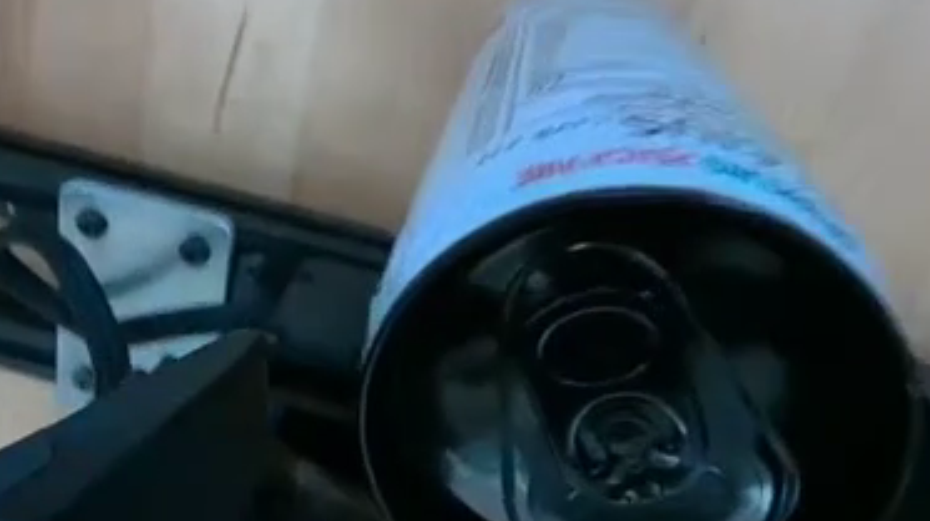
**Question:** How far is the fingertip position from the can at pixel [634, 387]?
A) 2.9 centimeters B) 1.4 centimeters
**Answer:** A

